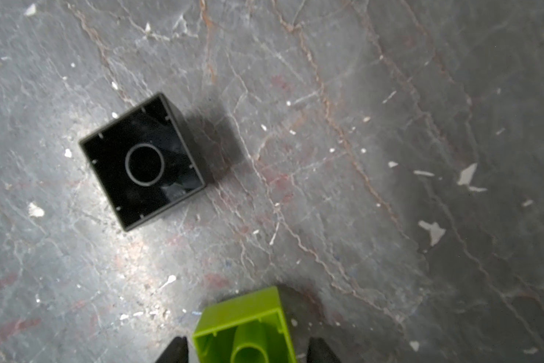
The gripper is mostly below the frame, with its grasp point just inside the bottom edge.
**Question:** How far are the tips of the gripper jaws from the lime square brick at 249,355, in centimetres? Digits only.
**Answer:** 0.4

